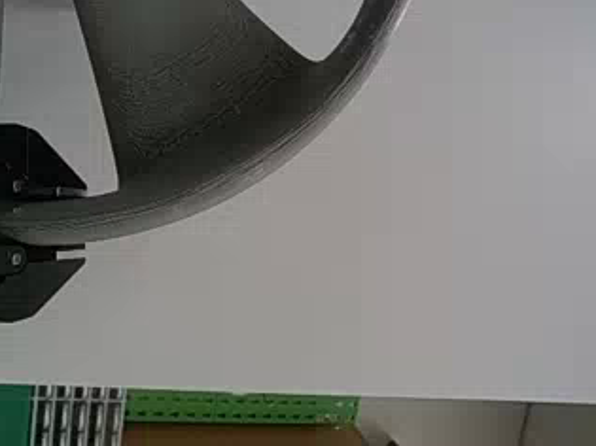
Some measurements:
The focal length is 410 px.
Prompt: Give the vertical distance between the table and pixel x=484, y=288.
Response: 0.000 m

